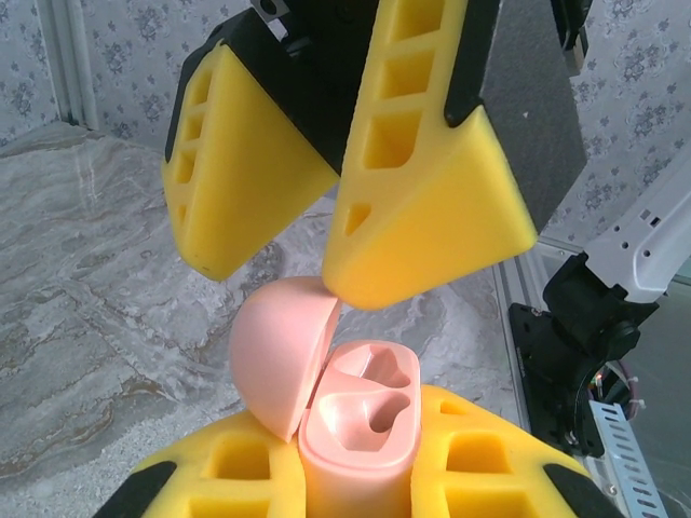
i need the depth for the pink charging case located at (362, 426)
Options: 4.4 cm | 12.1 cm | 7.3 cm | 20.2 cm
7.3 cm
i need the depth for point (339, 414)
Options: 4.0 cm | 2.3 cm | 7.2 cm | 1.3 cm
7.2 cm
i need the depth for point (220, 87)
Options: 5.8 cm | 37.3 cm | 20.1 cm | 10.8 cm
10.8 cm
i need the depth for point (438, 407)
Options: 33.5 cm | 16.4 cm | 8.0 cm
8.0 cm
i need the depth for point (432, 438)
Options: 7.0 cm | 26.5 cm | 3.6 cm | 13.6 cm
7.0 cm
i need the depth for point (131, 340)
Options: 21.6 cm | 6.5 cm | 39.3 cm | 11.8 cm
39.3 cm
